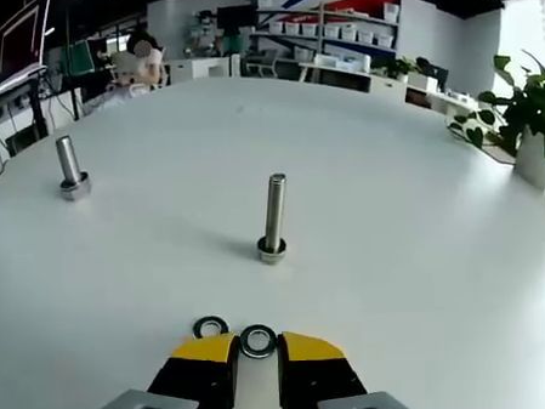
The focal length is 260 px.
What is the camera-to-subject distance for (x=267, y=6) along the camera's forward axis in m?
3.236

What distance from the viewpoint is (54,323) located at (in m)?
0.102

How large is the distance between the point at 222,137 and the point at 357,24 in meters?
4.110

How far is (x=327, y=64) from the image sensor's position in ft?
7.815

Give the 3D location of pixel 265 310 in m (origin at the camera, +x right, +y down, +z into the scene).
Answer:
(-0.003, 0.059, 0.136)

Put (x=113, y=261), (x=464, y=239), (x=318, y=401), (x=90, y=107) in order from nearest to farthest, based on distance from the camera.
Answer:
(x=318, y=401) → (x=113, y=261) → (x=464, y=239) → (x=90, y=107)

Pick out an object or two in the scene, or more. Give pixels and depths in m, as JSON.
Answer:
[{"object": "white table", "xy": [425, 249], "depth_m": 0.188}, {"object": "threaded stud", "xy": [272, 216], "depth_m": 0.151}]

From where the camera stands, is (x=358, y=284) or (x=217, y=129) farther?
(x=217, y=129)

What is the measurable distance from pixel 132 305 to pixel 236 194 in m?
0.137

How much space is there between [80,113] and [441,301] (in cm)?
236.5

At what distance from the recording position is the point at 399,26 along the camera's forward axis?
287.9 centimetres

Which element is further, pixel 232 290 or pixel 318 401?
pixel 232 290

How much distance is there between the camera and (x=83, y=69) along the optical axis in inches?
49.47

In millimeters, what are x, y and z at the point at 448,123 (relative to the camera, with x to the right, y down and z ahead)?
(618, -292, 710)

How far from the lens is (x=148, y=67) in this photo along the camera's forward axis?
174.5 centimetres

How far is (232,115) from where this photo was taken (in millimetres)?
467

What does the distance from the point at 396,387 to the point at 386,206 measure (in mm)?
173

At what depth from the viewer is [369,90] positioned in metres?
2.246
